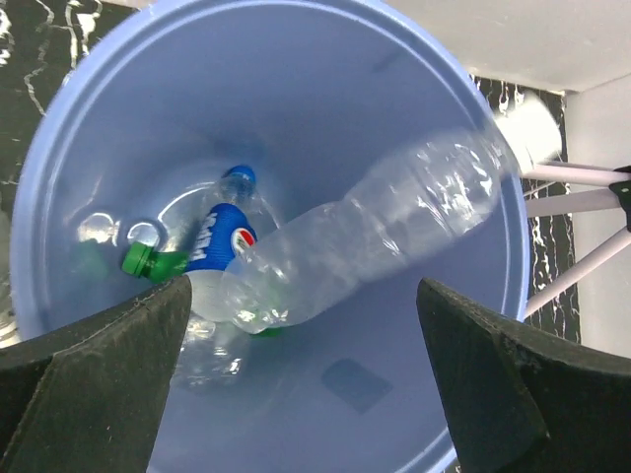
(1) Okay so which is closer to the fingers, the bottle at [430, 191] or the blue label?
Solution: The bottle.
